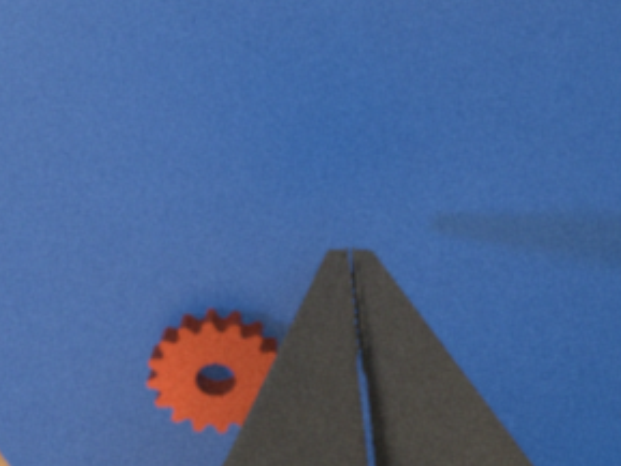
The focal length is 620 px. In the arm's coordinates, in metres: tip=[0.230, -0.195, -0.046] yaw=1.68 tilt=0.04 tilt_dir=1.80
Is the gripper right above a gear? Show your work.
Gear: at (203, 348)
Spot straight below the gripper: (341, 214)
Offset right in the picture ~ -0.041 m
Offset up in the picture ~ -0.041 m
Picture right, in the arm's axes = (cos(yaw), sin(yaw)) = (cos(1.68), sin(1.68)) = (-0.109, 0.994)
Picture up, in the arm's axes = (-sin(yaw), cos(yaw)) = (-0.994, -0.109)
Move = offset right * picture right + offset up * picture up = -0.041 * (-0.109, 0.994) + (-0.041) * (-0.994, -0.109) = (0.045, -0.036) m
New position = tip + move = (0.230, -0.195) + (0.045, -0.036) = (0.275, -0.231) m
Distance to move = sqrt(0.045**2 + (-0.036)**2) = 0.058 m
Lined up (within 0.02 m)? 0.058 >= 0.02, so no
